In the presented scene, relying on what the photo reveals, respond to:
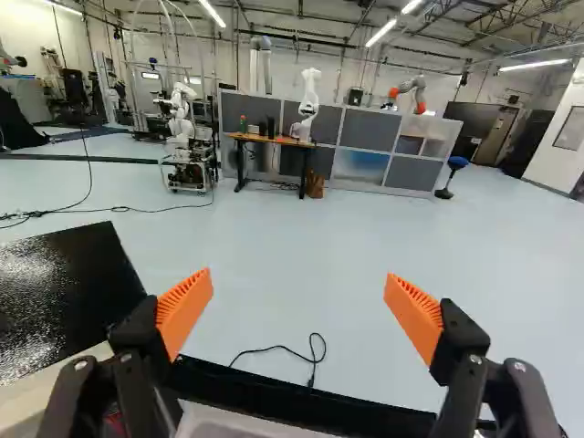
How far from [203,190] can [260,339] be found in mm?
2099

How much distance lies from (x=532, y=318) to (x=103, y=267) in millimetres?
2308

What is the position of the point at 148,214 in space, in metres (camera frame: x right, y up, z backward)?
(-1.517, 0.154, -2.142)

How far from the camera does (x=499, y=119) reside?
6656 mm

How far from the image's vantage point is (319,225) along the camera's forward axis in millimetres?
2385

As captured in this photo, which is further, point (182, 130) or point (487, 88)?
point (487, 88)

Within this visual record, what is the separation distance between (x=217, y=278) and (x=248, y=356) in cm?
62.2

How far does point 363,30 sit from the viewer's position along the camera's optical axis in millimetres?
6536

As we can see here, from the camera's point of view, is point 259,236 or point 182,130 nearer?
point 259,236

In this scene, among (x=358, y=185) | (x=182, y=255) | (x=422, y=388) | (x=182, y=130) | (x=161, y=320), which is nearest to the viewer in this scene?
(x=161, y=320)

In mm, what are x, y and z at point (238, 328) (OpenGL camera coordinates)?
(-349, -546, -1207)

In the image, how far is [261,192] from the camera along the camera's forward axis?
3.057 m

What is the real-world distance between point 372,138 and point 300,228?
1.935 m

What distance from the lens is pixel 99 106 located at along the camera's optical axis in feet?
21.181

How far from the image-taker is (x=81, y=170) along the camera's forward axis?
115.05 inches

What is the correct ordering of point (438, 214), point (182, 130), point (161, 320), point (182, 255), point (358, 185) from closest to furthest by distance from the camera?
point (161, 320) → point (182, 255) → point (182, 130) → point (438, 214) → point (358, 185)

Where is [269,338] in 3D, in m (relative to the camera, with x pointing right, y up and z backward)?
(-0.173, -0.582, -1.180)

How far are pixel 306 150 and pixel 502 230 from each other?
2.730 m

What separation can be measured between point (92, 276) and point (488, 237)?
3.336m

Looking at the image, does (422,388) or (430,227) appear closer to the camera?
(422,388)

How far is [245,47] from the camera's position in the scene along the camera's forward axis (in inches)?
256.66

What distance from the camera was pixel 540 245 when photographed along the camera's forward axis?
249.5 centimetres

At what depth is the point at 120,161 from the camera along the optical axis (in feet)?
11.401
